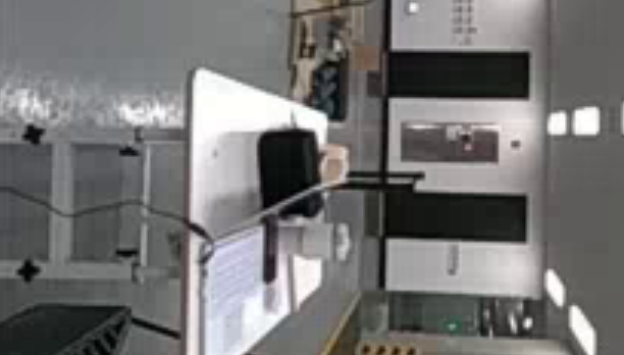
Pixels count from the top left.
Find the distance between point (307, 166) and the camera. Report lengths in feet. Use a full sentence.
Along the camera's viewing axis, point (307, 166) is 5.1 feet out.
Which sits closer to the camera, point (530, 13) or point (148, 84), in this frame? Use a full sentence.
Between point (530, 13) and point (148, 84), the one more in the foreground is point (148, 84).
Need depth of point (172, 169) from the camera. Report lengths in feet. Use a full sentence.
The camera is separated from point (172, 169) by 9.0 feet.
Please tell me the depth of point (41, 194) as seen from the camera. Report lengths in feet. Use a full sentence.
The distance between the camera and point (41, 194) comes out to 6.5 feet.
Along the viewing direction, how far away is point (292, 59) in feet? Use a full sentence.
From the lens, point (292, 59) is about 15.6 feet away.
